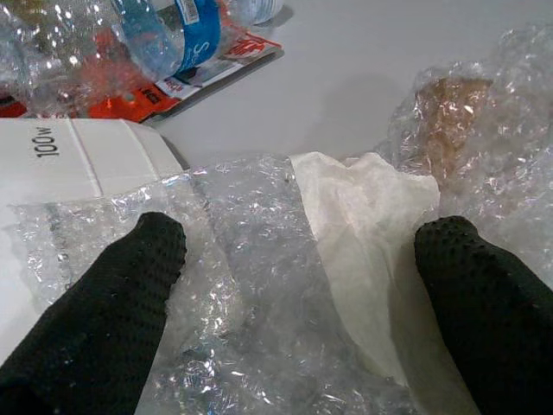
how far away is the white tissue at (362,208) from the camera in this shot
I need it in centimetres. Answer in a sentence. The white tissue at (362,208) appears at a camera distance of 11.0 cm.
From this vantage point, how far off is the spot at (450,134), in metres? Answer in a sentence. Seen from the camera, the spot at (450,134) lies at a depth of 0.112 m.
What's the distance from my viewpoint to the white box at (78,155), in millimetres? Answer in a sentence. The white box at (78,155) appears at a camera distance of 139 mm.
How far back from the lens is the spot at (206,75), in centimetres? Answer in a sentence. The distance from the camera to the spot at (206,75) is 20.1 cm.
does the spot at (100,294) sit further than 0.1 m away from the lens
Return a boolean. false
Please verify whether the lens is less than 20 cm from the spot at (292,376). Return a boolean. true
